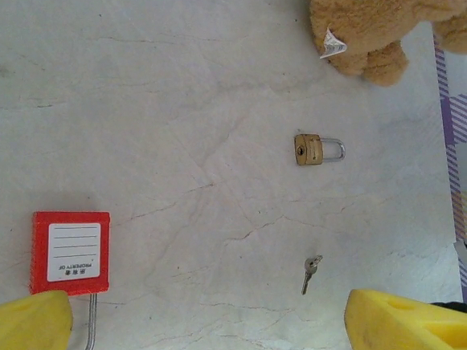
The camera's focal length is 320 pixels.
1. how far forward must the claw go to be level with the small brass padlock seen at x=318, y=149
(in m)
0.221 m
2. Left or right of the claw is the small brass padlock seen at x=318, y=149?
right
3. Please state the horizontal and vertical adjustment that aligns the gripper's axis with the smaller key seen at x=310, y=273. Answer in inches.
4.0 in right; 5.3 in down
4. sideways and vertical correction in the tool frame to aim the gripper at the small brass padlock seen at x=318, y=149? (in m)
0.109 m right; 0.028 m down
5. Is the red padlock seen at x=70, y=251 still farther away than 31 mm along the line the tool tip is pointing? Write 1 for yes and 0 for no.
1
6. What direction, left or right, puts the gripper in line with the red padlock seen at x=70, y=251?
left
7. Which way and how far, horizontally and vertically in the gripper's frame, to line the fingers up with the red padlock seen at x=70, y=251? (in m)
0.073 m left; 0.032 m down
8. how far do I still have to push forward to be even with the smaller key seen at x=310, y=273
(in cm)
16.8 cm
